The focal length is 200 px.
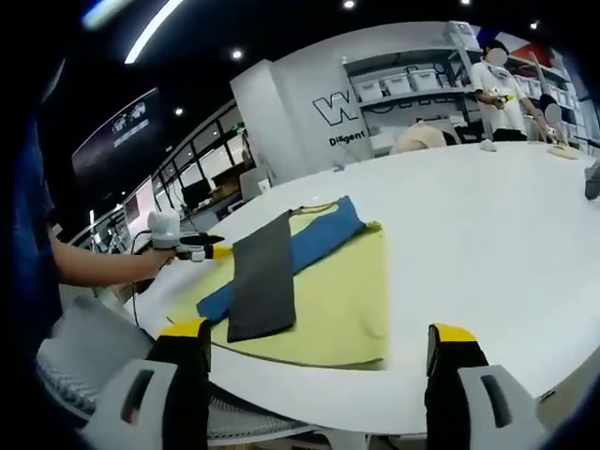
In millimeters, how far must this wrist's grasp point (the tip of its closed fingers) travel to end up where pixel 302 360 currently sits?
68

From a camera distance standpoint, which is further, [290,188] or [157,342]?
[290,188]

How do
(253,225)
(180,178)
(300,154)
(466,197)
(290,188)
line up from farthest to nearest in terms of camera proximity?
(180,178) > (300,154) > (290,188) > (253,225) > (466,197)

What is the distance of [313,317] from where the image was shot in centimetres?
20.0

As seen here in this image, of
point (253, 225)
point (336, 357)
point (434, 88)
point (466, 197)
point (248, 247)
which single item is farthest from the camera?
point (434, 88)

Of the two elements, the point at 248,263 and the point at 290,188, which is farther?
the point at 290,188

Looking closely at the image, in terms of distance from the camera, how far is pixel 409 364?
0.117 m

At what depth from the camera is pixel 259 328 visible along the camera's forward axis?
203 mm

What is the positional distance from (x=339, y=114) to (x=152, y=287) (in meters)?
2.819

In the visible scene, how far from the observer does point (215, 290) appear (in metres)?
0.325

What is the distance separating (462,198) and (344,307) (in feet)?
1.065

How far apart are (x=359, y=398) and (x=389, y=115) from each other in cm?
286.9

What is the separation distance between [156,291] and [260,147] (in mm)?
2678

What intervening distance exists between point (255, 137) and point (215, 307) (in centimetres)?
288.0

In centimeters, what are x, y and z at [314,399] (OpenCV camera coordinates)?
(0.2, 13.0, 11.6)

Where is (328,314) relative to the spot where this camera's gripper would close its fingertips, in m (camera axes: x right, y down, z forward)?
(0.006, 0.029, 0.069)

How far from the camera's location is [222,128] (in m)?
3.322

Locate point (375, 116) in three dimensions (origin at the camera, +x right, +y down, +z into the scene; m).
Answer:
(0.858, -1.594, 2.235)

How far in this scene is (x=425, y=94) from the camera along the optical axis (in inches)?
56.93

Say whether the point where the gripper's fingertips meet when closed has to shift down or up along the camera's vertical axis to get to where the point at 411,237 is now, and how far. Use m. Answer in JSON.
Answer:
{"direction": "up", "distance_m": 0.051}

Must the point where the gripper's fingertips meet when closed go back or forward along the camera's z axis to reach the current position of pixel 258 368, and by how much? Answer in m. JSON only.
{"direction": "forward", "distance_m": 0.030}

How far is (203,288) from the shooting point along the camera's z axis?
0.346 metres

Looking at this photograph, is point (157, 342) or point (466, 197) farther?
point (466, 197)

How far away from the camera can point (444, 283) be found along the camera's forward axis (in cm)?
17.2

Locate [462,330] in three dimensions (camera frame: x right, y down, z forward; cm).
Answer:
(8.1, 5.2, 7.4)

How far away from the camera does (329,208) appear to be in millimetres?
493

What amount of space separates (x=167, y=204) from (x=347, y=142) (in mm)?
5349
